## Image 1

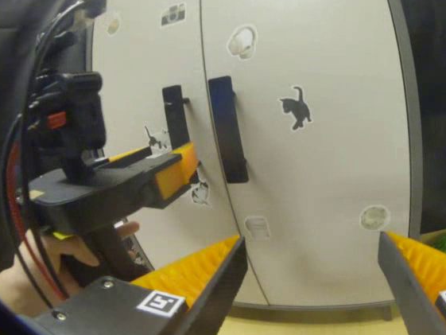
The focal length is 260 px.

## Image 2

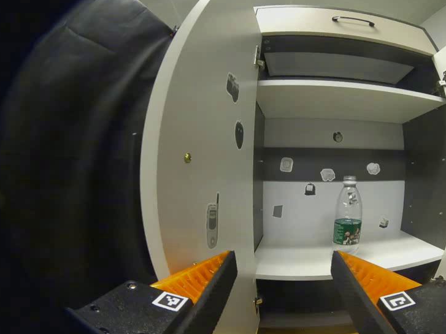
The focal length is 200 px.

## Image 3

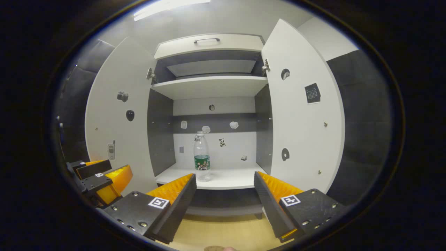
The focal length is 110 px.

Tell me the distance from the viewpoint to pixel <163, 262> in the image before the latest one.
Approximately 4.1 inches.
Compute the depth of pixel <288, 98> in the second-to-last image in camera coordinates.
Around 17.0 inches.
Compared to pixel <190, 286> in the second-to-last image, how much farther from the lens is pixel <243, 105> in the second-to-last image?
Depth difference is 7.3 inches.
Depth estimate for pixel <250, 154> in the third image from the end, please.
Somewhere near 12.7 inches.
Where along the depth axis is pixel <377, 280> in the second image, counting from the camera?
Its depth is about 2.6 inches.
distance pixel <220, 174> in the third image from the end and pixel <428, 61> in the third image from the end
About 24.1 inches apart.
